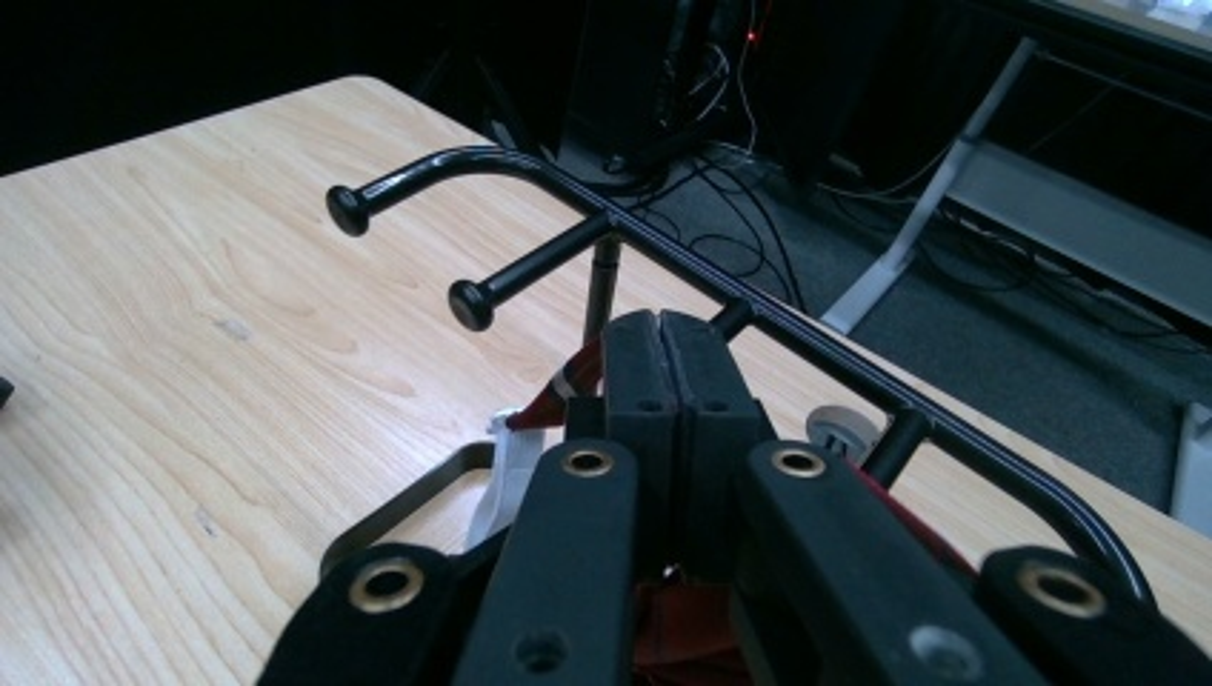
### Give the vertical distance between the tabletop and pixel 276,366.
About 0.000 m

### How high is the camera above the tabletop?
About 0.286 m

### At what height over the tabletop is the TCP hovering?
About 0.202 m

